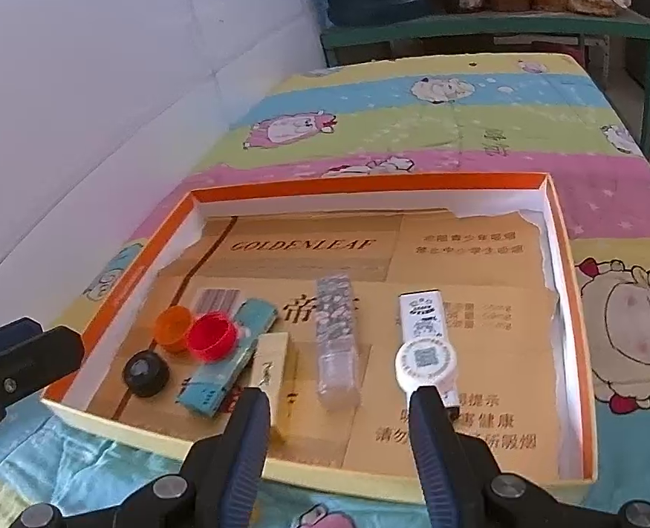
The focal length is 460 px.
I need to know if the spot at (464, 196) is closer than 10 inches to the camera. -> No.
Is the spot at (367, 356) farther from the camera than the spot at (400, 512), or is it the other way around? -> The farther one is the spot at (367, 356).
Looking at this photo, is the spot at (404, 396) or the spot at (363, 171) farther from where the picture was taken? -> That's the spot at (363, 171).
How far is the spot at (400, 512) from the spot at (359, 315)? -> Somewhere around 4.9 inches.
How far into the scene is the spot at (359, 315), counting from the camera? -> Its depth is about 10.7 inches.
What is the distance between the camera and the spot at (621, 343)? -> Approximately 8.4 inches.
